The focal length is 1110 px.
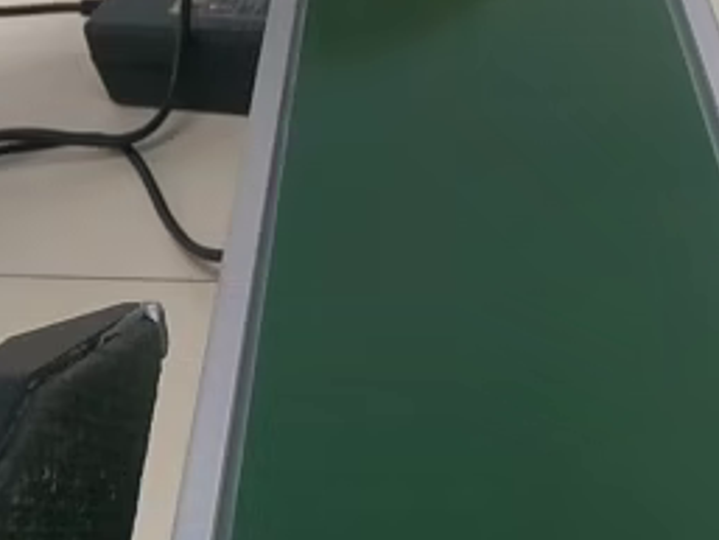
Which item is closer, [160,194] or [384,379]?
[384,379]

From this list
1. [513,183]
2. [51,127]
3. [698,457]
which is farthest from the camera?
[51,127]

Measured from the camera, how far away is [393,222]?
0.645 feet

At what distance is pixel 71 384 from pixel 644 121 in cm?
15.2

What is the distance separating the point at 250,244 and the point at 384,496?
0.196 ft

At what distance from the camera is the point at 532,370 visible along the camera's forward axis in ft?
0.549

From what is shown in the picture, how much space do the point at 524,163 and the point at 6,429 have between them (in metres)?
0.145

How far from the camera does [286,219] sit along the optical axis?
0.655ft

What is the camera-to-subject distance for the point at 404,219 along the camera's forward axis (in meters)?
0.196

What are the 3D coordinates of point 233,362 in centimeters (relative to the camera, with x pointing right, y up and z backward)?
(-1.9, -1.4, -17.5)

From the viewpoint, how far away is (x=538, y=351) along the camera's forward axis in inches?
6.69

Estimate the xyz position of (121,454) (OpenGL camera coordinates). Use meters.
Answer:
(-0.019, -0.015, -0.092)

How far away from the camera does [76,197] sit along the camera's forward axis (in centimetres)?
35.9

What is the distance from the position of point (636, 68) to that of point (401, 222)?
0.065 metres

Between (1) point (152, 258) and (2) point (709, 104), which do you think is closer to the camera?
(2) point (709, 104)

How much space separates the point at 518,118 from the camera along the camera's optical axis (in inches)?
8.47

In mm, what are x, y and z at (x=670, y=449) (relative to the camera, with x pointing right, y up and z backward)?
(44, -25, -153)

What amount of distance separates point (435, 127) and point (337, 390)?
69 millimetres

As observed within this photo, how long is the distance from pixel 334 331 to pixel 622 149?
0.067m

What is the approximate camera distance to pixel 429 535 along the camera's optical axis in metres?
0.148

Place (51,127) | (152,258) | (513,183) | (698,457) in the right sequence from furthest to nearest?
(51,127)
(152,258)
(513,183)
(698,457)

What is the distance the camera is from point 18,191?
366 mm
